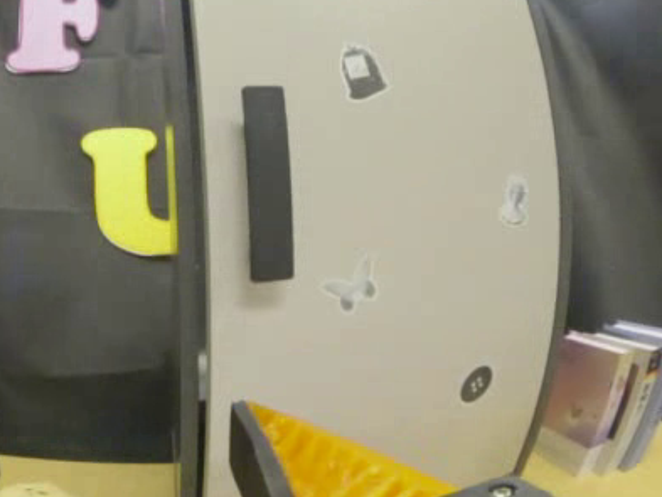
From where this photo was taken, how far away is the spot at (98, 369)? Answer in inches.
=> 39.5 inches
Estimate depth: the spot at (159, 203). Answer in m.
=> 1.116 meters
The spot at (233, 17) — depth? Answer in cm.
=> 43.1 centimeters
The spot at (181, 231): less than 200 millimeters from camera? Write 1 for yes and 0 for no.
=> 0
